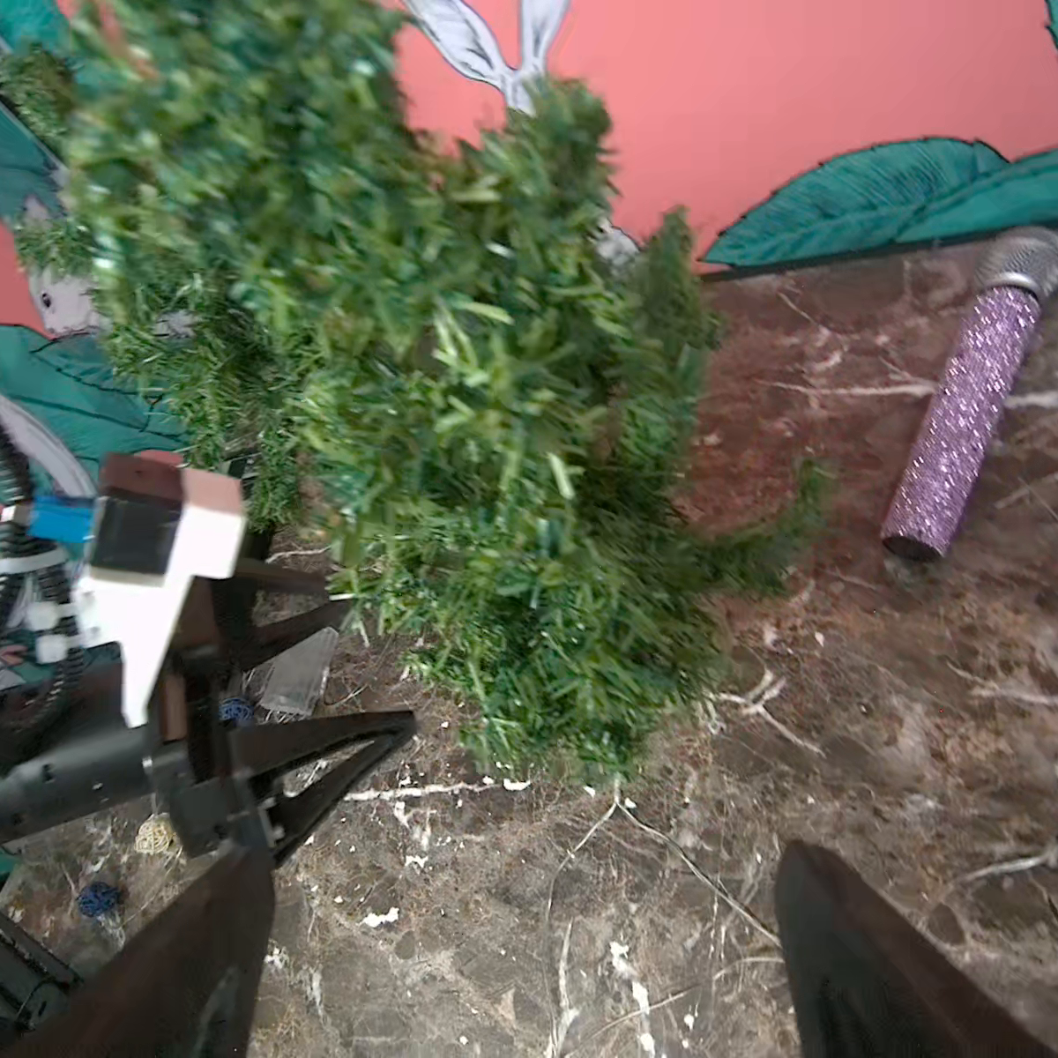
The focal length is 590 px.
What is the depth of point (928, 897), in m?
0.315
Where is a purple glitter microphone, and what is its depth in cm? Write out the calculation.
Pixel: (1018, 277)
Edge pixels: (901, 555), (1038, 228)
Size in pixels = sqrt((1038 - 901)**2 + (555 - 228)**2) = 355 px
Real size ~ 23.3 cm
Depth = focal length * real size / size in pixels = 590 * 23.3 / 355 = 38.7 cm
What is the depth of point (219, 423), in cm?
43.8
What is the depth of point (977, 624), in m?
0.360
